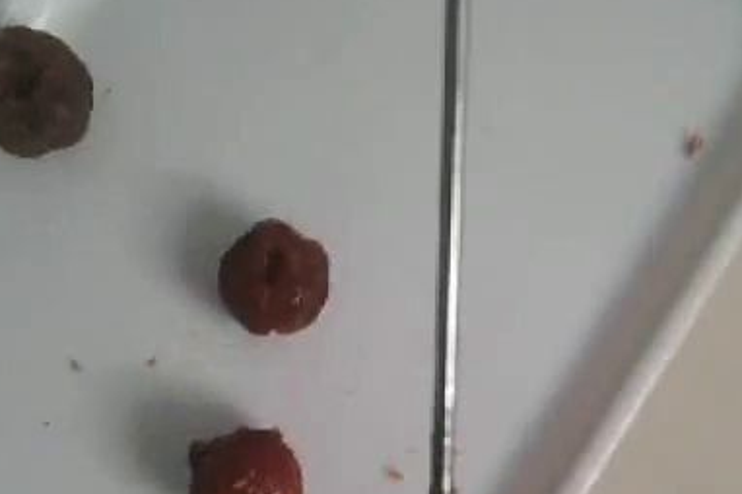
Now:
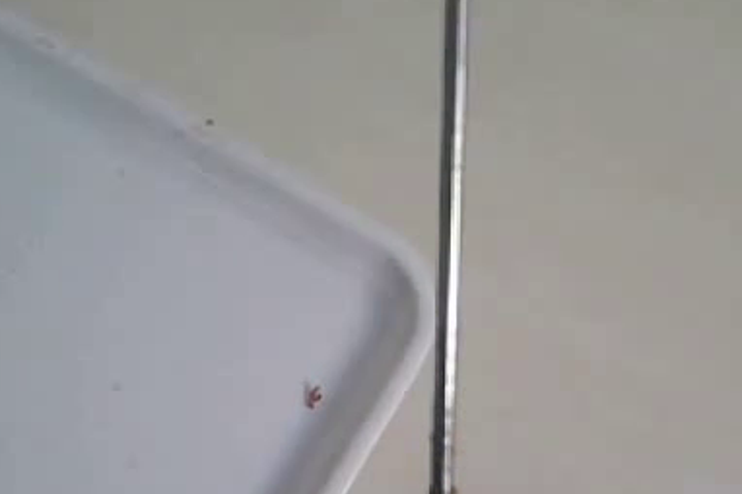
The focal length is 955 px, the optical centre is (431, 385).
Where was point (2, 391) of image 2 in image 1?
[377, 134]
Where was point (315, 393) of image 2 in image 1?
[694, 141]
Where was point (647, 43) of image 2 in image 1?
out of view
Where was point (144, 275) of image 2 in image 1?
[513, 6]
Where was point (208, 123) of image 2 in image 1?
out of view
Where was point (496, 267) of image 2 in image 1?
out of view
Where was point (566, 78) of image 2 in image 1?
out of view
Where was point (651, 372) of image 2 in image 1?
out of view
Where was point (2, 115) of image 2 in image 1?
out of view
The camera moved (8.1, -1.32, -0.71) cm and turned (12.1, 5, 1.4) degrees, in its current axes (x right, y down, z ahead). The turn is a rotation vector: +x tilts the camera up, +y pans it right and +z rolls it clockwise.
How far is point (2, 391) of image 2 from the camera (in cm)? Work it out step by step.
Same point in image 1: (377, 134)
Lens distortion: small
Without the rotation = (377, 134) rotated by (-12.1, -5, -1.4) degrees = (292, 342)
Parallax in x = 292 - 2 = 290 px
Pixels from centre = 292 - 431 = -139 px
Depth = (focal length * move right - pixels from centre * move ahead) / parallax = (955 * 8.1 - (-139) * (-0.71)) / 290 = (7735.5 - 98.69) / 290 = 7636.81 / 290 = 26.3 cm
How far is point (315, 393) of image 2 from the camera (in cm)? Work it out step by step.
Same point in image 1: (694, 141)
Lens distortion: small
Without the rotation = (694, 141) rotated by (-12.1, -5, -1.4) degrees = (596, 346)
Parallax in x = 596 - 315 = 281 px
Pixels from centre = 596 - 431 = 165 px
Depth = (focal length * move right - pixels from centre * move ahead) / parallax = (955 * 8.1 - 165 * (-0.71)) / 281 = (7735.5 - (-117.15)) / 281 = 7852.65 / 281 = 27.9 cm
